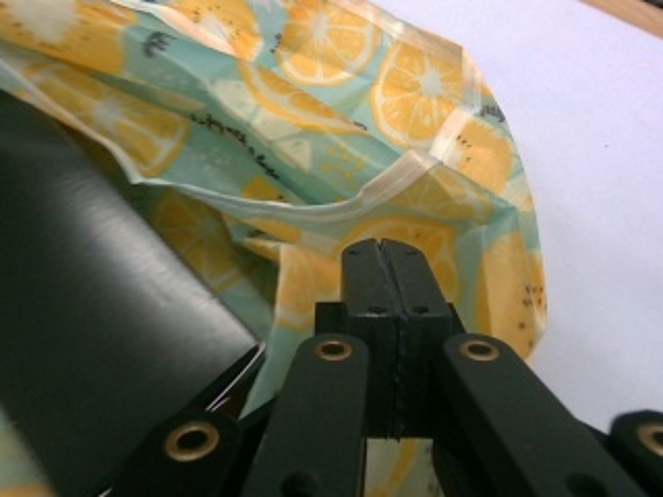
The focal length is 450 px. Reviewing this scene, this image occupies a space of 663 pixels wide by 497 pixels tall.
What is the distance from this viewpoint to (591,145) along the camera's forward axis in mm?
215

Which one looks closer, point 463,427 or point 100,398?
point 463,427

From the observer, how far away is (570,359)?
0.16 metres

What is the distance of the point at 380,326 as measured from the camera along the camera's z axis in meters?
0.08

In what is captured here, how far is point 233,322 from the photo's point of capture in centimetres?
10.1

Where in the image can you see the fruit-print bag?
(398, 94)

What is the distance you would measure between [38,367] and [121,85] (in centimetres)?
9.0

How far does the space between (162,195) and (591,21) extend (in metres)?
0.28

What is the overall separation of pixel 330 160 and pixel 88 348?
0.243 ft

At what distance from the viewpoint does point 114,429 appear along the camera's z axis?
0.09m

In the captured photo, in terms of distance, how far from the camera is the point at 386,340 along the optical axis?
0.08 m

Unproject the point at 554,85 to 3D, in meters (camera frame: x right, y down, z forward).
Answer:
(0.119, -0.087, 0.237)

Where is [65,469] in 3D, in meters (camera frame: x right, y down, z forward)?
(-0.052, 0.043, 0.088)

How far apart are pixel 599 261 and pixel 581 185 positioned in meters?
0.04

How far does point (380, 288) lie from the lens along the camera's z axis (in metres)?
0.09

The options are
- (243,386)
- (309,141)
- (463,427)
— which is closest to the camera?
(463,427)

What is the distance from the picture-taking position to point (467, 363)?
2.60 inches

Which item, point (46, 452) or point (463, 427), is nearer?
point (463, 427)
